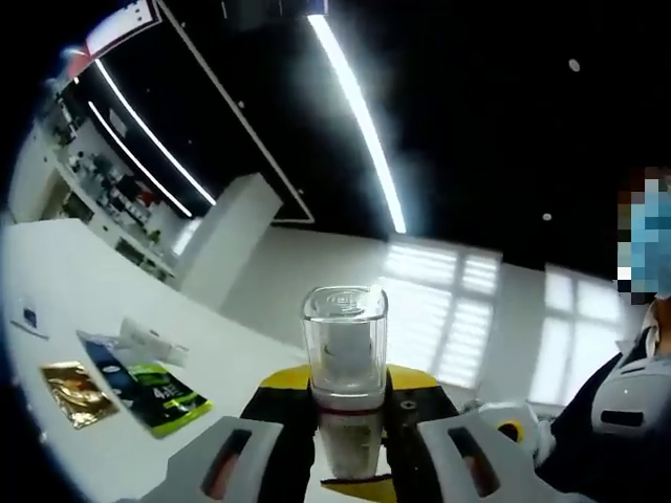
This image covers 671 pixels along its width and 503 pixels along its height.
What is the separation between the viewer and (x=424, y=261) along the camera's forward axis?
9.327 feet

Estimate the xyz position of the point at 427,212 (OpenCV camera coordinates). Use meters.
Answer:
(1.061, -0.688, 2.712)

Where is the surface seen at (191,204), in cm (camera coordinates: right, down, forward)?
(-388.3, -150.8, 444.3)

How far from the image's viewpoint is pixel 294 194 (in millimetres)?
3035

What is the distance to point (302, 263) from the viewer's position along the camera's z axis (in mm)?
3456

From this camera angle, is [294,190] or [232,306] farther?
[232,306]

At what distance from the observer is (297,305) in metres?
3.08

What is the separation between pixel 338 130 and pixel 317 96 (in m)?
0.46

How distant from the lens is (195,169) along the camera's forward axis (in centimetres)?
337.9

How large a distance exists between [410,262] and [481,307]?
1.13 m

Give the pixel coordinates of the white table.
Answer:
[62, 314]

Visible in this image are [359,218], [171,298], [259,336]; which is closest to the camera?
[171,298]

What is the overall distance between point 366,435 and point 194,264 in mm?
2863

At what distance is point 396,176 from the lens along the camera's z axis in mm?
2415

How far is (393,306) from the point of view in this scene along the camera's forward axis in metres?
2.67

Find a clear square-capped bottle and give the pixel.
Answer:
(346, 362)

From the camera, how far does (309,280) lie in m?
3.24

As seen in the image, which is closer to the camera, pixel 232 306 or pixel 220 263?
pixel 220 263

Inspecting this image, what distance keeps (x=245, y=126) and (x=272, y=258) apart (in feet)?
7.47
